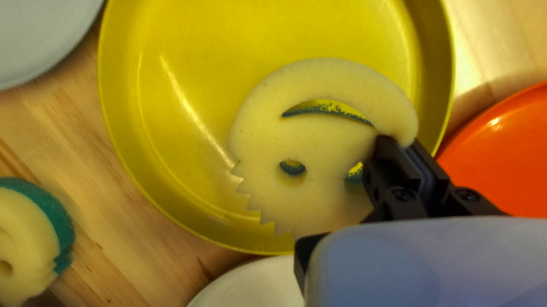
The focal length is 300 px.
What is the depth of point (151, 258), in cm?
27.8
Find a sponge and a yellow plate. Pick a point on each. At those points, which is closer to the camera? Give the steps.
Sponge: at (319, 136), depth ≈ 14.8 cm
Yellow plate: at (194, 51), depth ≈ 22.7 cm
Comparison: 14.8 < 22.7
Answer: sponge
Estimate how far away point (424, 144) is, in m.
0.231
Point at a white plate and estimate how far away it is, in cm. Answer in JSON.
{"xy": [256, 287], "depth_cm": 28.2}
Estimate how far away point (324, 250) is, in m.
0.074
